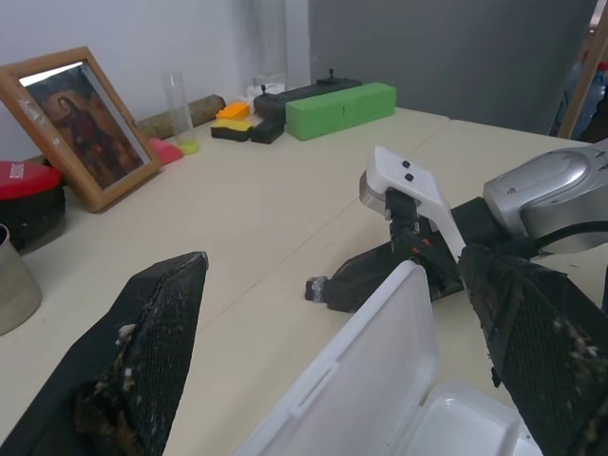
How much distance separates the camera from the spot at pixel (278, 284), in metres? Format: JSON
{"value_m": 0.337}
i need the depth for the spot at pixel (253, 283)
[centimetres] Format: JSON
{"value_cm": 34.1}
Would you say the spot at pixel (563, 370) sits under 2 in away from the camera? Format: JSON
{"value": false}
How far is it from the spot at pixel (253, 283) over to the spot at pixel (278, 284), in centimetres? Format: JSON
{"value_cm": 2.4}
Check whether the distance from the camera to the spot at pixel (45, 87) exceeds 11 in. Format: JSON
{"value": true}
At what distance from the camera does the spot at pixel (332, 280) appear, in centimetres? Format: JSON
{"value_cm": 30.9}
